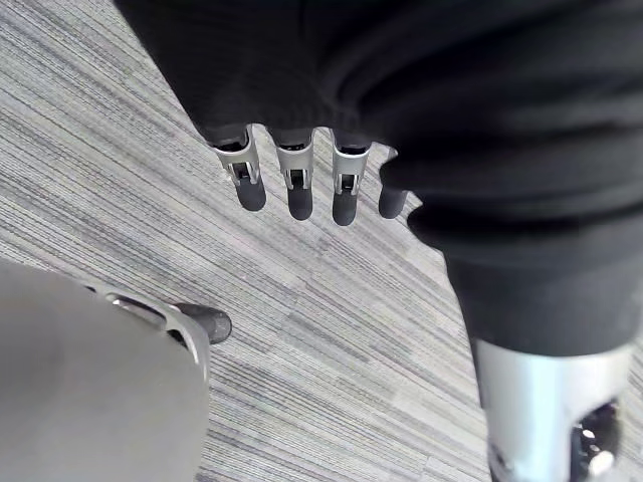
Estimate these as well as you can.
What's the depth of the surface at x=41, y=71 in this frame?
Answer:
444 millimeters
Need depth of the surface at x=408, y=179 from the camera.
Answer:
65 millimeters
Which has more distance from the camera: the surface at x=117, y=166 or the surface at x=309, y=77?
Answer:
the surface at x=117, y=166
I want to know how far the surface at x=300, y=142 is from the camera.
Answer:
129 millimeters
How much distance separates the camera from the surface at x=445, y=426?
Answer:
724 millimeters
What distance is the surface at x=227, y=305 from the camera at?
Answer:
539 millimeters
